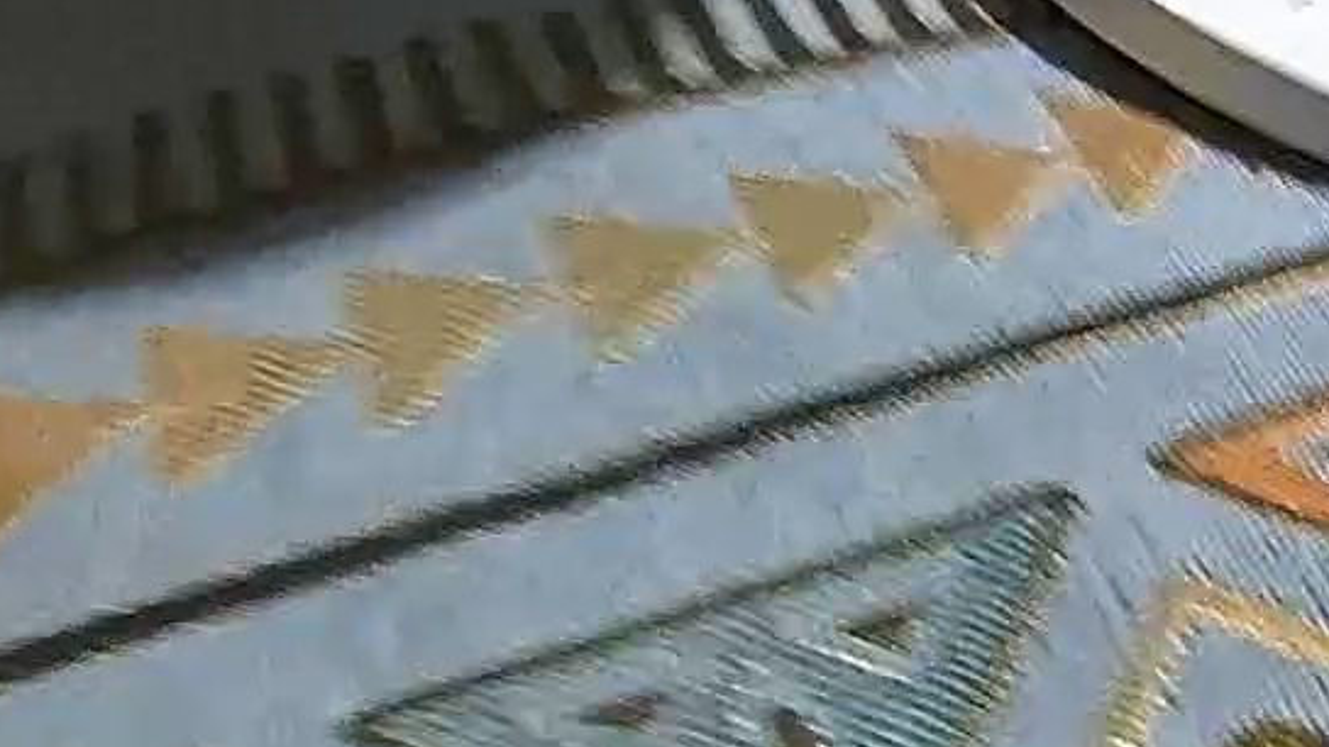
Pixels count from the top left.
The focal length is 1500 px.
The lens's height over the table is 13.7 centimetres.
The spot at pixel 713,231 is 0.0 centimetres above the table.
